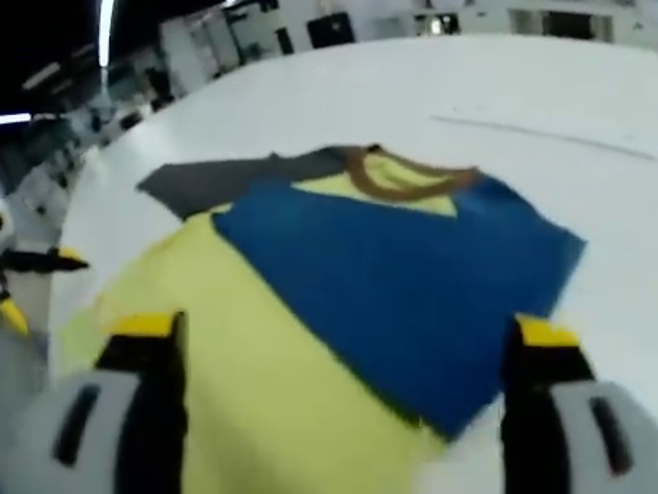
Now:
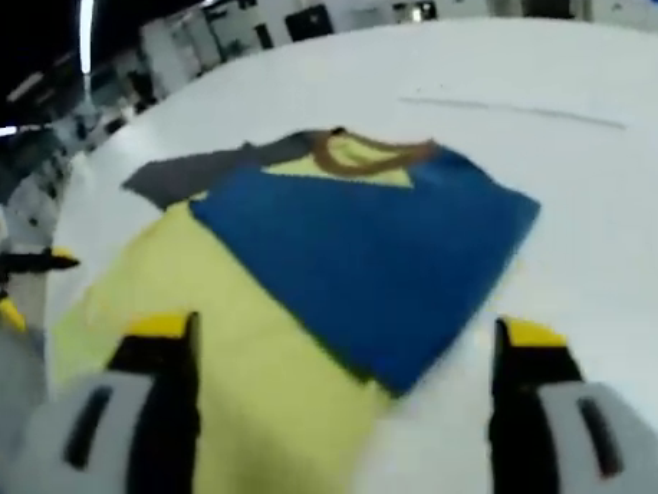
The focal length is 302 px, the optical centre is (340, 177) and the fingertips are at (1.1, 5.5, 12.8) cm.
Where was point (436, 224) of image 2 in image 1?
[483, 259]
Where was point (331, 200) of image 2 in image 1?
[366, 223]
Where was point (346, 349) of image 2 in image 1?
[383, 383]
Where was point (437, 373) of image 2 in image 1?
[484, 420]
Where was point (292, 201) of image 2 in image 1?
[324, 222]
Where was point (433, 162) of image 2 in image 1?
[475, 190]
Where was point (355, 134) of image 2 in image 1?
[393, 153]
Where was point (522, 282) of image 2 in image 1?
[569, 321]
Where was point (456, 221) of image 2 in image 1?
[503, 256]
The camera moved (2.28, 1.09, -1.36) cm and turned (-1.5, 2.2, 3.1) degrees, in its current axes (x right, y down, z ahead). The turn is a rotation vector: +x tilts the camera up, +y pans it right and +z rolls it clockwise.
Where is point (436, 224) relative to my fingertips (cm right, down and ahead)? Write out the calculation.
In image 1: (483, 259)
Lens distortion: too large to triangulate
Depth by eye ~ 19.3 cm
Right of the camera ~ 6.4 cm
Down from the camera ~ 3.2 cm
From the fingertips = (right, down, depth) - fingertips = (6.4, 3.2, 19.3) - (1.1, 5.5, 12.8) = (5.3, -2.3, 6.5) cm
Is that point where the fingertips would close? no
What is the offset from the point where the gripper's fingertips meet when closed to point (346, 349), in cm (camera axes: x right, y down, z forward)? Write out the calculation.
In image 1: (383, 383)
Lens distortion: too large to triangulate
Depth by eye ~ 14.0 cm
Right of the camera ~ 0.3 cm
Down from the camera ~ 9.1 cm
From the fingertips = (right, down, depth) - fingertips = (0.3, 9.1, 14.0) - (1.1, 5.5, 12.8) = (-0.8, 3.6, 1.2) cm
Is that point where the fingertips would close? no
